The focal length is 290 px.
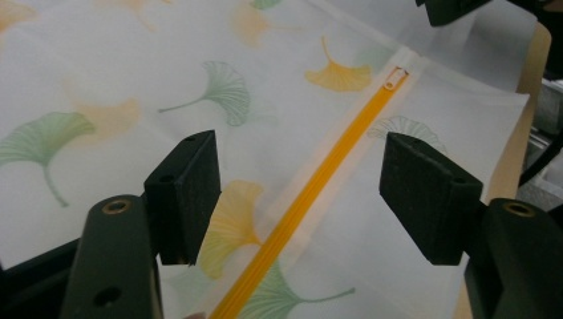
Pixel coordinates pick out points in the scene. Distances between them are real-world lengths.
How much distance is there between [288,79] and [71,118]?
145 millimetres

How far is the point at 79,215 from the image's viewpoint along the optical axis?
15.1cm

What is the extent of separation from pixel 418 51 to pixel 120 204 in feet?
0.881

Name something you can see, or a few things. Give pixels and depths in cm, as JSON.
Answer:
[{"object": "white bag", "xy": [134, 80], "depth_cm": 19.6}]

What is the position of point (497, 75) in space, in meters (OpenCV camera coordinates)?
(0.193, -0.075, 0.253)

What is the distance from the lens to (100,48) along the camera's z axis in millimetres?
206

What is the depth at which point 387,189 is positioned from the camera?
105mm

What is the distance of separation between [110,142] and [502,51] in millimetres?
345

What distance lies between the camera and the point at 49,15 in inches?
8.44

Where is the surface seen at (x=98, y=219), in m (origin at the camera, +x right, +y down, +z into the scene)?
(-0.039, 0.013, 0.061)

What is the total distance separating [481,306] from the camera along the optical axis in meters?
0.065

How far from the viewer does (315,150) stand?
189 millimetres

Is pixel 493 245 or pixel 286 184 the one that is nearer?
pixel 493 245

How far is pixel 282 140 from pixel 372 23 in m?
0.161

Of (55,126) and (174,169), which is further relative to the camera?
(55,126)

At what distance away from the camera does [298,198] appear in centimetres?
17.2

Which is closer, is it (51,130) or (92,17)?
(51,130)

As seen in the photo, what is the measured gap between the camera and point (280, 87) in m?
0.209
